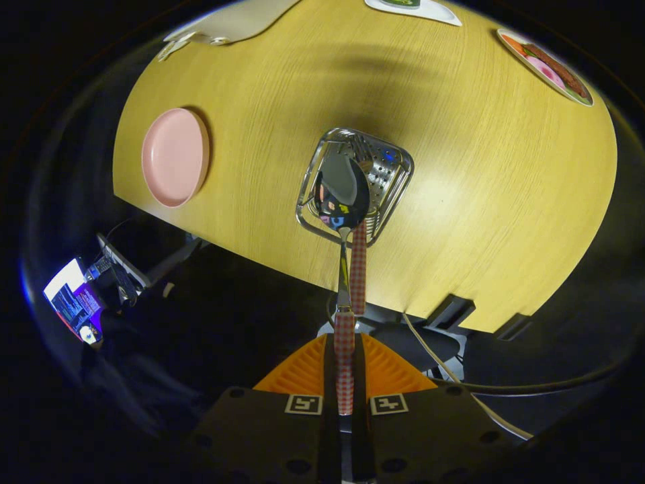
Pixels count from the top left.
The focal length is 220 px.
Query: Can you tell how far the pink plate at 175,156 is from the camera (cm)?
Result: about 31.6 cm
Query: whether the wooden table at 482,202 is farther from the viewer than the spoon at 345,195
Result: yes
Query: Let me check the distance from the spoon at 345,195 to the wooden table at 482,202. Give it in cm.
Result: about 18.8 cm
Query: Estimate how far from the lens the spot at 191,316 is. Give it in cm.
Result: about 30.5 cm
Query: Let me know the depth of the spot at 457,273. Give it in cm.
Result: about 26.6 cm
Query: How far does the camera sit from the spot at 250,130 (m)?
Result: about 0.264 m
